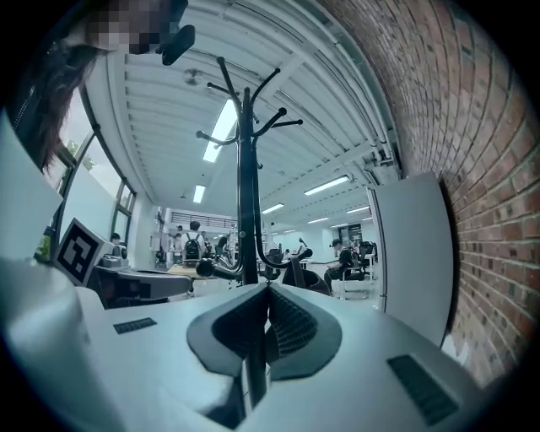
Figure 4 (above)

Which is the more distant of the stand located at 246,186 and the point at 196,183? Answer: the point at 196,183
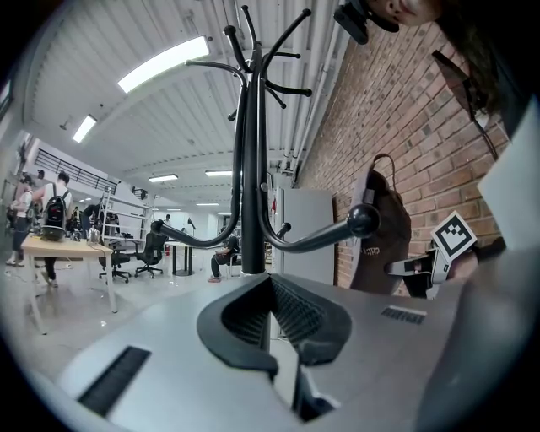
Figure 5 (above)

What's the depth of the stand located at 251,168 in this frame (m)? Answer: 0.17m
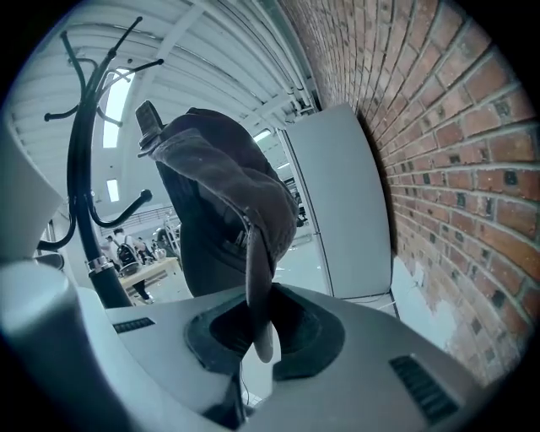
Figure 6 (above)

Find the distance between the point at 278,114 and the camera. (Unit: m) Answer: 2.46m
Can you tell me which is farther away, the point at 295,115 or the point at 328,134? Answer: the point at 295,115
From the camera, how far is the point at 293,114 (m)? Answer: 2.52m
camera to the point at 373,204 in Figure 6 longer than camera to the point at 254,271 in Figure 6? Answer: yep
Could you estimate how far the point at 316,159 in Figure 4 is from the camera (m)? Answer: 2.61m
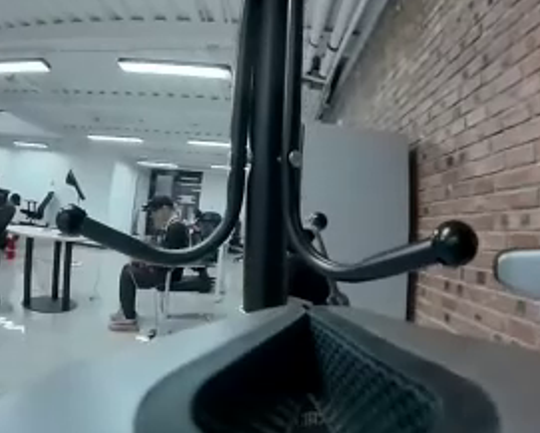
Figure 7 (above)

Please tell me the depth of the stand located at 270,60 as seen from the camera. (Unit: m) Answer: 0.21m
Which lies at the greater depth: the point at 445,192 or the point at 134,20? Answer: the point at 134,20
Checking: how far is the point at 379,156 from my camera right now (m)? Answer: 1.24m
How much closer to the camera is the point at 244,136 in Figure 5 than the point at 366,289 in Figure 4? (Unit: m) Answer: 2.20m
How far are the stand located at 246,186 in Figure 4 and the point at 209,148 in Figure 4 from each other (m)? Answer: 1.99m
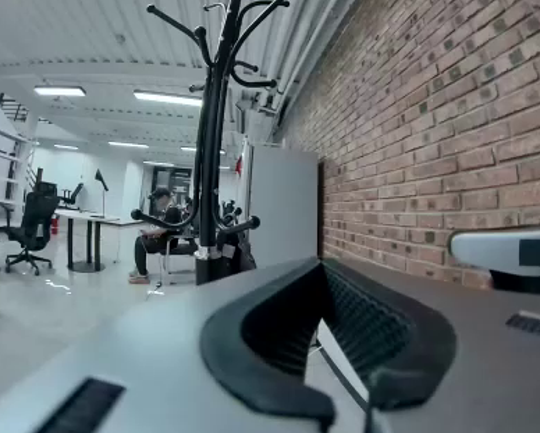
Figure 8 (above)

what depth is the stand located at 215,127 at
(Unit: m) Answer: 0.41m
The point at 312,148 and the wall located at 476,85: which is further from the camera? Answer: the point at 312,148
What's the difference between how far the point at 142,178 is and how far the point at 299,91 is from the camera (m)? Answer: 1.72m
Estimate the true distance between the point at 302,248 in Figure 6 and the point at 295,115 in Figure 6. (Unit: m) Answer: 3.11m
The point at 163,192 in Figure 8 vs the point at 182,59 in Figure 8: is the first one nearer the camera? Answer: nope
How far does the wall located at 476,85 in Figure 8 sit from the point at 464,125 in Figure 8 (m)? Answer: 0.13m
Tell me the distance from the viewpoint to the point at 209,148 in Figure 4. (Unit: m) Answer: 1.72m
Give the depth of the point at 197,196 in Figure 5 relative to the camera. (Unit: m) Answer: 3.95m
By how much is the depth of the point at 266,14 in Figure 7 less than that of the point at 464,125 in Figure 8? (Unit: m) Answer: 0.20m
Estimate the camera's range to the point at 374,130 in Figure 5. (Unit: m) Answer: 0.59m
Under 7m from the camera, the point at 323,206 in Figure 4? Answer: yep
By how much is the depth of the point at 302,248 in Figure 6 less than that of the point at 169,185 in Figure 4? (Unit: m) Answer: 0.55m
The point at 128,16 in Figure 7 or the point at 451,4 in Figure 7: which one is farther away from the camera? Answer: the point at 128,16 in Figure 7
